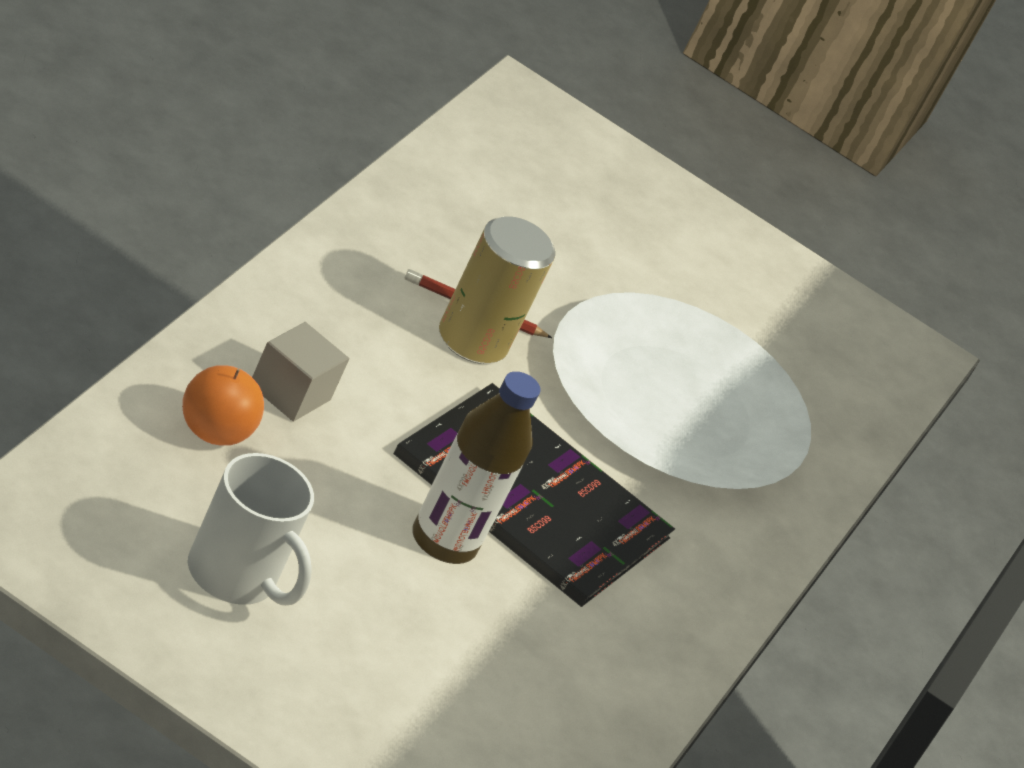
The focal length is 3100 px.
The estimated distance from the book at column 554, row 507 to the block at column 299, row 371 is 0.24 m.
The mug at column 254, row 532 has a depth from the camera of 2.34 m.
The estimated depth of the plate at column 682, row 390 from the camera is 2.80 m.
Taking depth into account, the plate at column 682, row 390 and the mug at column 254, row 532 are 0.58 m apart.
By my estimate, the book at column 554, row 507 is 2.60 m from the camera.
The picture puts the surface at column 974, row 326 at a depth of 4.20 m.
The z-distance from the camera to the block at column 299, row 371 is 2.55 m.
